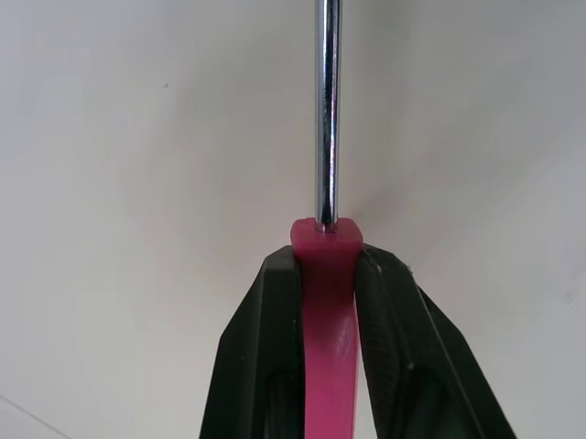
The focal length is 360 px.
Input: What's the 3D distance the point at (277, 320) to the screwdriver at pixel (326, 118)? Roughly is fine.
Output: 2 inches
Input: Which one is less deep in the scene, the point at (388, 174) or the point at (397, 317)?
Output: the point at (397, 317)
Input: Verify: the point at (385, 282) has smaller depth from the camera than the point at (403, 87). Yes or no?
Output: yes
